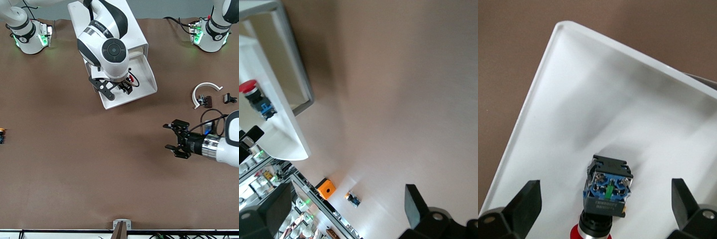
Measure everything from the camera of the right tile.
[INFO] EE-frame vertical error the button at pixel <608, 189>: Down by 14 mm
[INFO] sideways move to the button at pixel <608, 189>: Right by 1 mm
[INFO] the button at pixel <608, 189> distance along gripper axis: 16 mm
